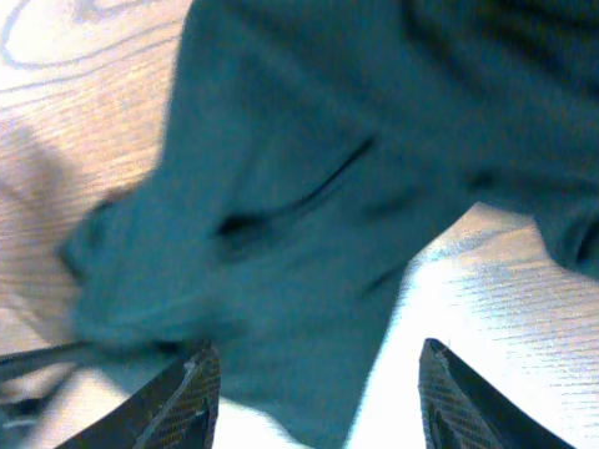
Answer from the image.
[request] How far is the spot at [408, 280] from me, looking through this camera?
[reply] about 250 millimetres
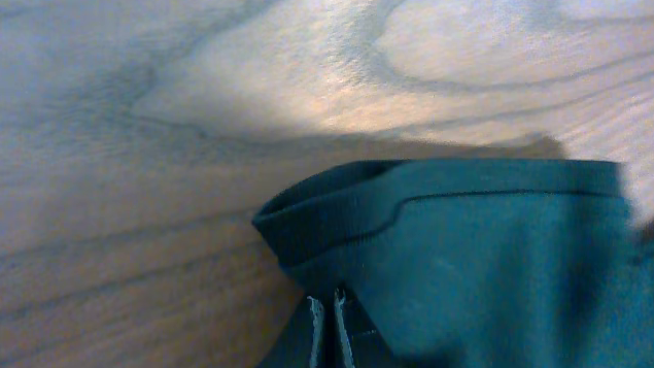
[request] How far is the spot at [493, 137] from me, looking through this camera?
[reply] about 142 millimetres
